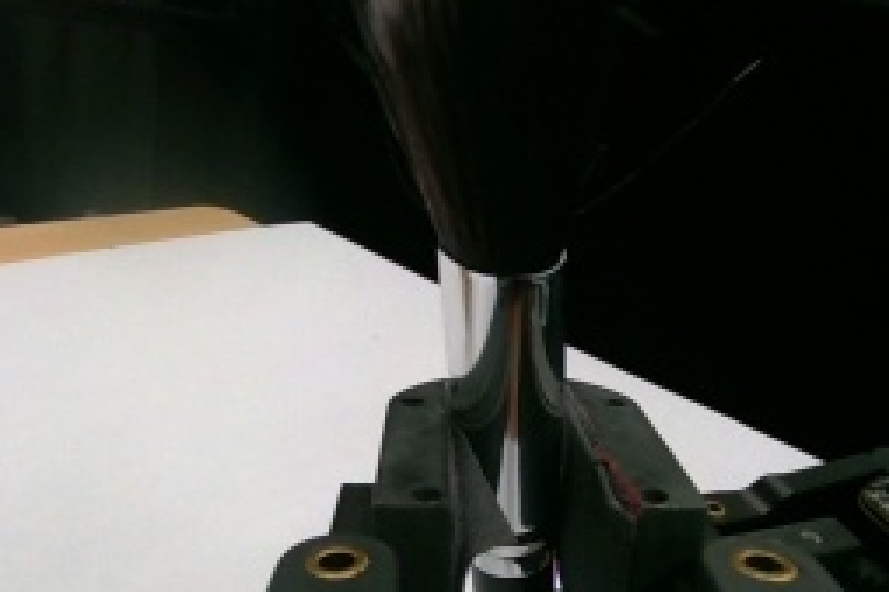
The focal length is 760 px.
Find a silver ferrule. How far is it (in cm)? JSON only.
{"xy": [505, 320], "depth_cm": 8.3}
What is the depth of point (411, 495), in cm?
7.9
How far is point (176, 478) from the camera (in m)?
0.312
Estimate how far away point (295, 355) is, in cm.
43.1
